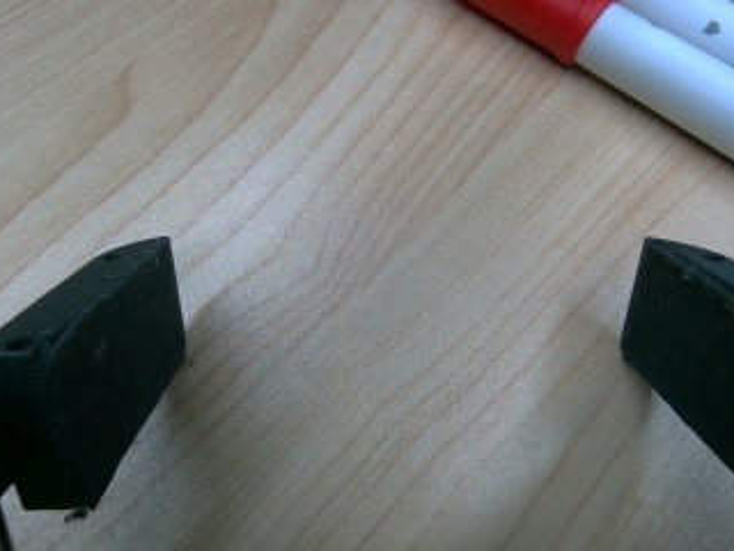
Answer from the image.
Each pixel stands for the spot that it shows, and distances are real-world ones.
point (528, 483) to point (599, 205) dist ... 61 mm
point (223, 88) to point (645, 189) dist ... 103 mm
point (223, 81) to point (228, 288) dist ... 56 mm
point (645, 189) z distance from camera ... 112 mm
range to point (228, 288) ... 102 mm
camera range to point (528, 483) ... 88 mm
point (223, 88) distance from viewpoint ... 123 mm
